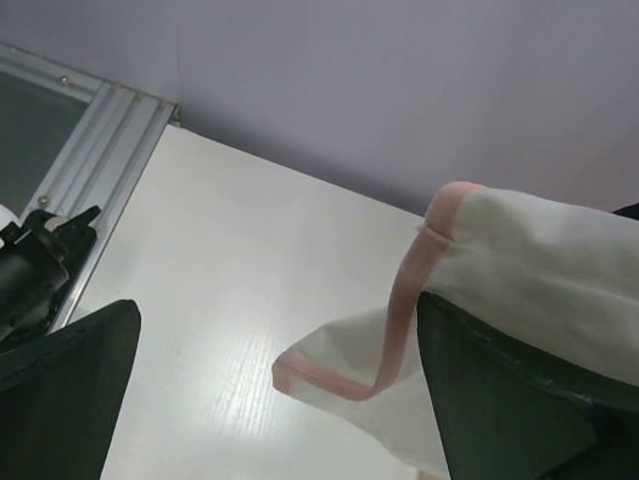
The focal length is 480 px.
From the viewpoint, pixel (87, 79) is farther than pixel (200, 351) by approximately 3.7 inches.
Pixel (492, 474) and pixel (415, 313) are 2.2 inches apart.
Between pixel (492, 474) and pixel (415, 313), the greater distance from the camera belongs to pixel (415, 313).
Pixel (348, 258) sits 22.2 inches from the camera.
The real-world distance between pixel (348, 258) and pixel (112, 28) is approximately 14.2 inches.
Measured from the camera, pixel (183, 266) is 19.8 inches away.
Pixel (183, 266) lies at a distance from pixel (87, 79) of about 10.5 inches.
Pixel (112, 28) has a depth from the camera of 19.7 inches.
